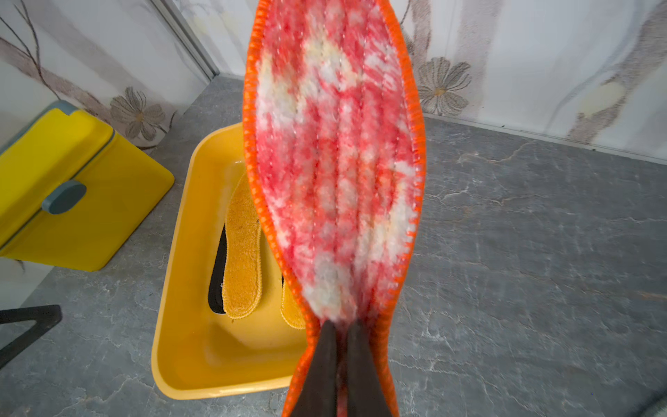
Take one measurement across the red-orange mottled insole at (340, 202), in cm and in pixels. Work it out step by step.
True span ≈ 6.4 cm
Endpoints: (258, 208), (421, 197)
Span in the image = sqrt((421 - 258)^2 + (208 - 197)^2) = 163 px
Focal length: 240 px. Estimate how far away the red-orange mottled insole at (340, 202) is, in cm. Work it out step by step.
Depth = focal length * true span / span in the image = 240 * 6.4 / 163 = 9.4 cm
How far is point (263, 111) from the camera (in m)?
0.09
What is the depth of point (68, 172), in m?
0.33
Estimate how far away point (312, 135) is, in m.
0.09
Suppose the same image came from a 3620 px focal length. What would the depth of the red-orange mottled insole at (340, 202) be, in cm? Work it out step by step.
Depth = focal length * true span / span in the image = 3620 * 6.4 / 163 = 142.1 cm
